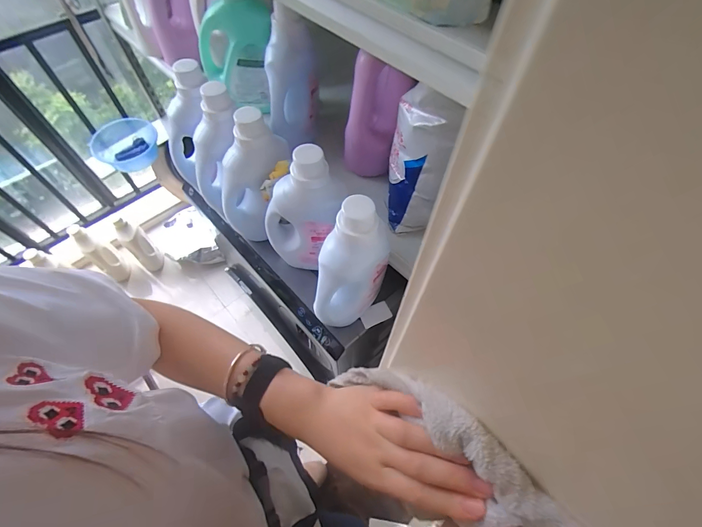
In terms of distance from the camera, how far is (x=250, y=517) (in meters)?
0.312

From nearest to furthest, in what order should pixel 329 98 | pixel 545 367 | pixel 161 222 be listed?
pixel 545 367, pixel 329 98, pixel 161 222

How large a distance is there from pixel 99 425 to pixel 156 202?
6.125 ft

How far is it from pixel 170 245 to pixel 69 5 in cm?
98.6

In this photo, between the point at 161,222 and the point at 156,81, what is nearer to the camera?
the point at 156,81

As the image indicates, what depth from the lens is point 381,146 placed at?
70.8cm

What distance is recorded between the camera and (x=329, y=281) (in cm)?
52.6

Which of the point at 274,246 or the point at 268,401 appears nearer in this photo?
the point at 268,401

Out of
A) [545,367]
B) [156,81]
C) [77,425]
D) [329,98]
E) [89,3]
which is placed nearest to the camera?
[77,425]

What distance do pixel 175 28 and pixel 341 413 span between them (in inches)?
45.28

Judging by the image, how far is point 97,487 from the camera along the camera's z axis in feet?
0.641

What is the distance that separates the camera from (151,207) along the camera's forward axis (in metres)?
1.802

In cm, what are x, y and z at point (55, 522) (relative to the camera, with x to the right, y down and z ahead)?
(-15.1, 13.2, 17.3)

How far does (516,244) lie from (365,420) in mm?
374

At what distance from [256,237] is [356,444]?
55.4 centimetres

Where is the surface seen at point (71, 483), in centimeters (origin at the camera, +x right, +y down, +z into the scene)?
(-15.5, 12.2, 18.7)

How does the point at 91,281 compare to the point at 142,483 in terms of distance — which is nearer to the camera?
the point at 142,483

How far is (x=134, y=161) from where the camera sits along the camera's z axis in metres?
1.344

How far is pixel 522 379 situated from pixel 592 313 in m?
0.147

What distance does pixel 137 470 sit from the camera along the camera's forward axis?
0.220 meters

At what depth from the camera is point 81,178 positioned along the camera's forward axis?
1.728 m

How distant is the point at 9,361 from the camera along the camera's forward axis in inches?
8.55

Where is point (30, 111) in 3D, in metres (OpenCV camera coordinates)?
(-1.287, -0.608, 1.354)
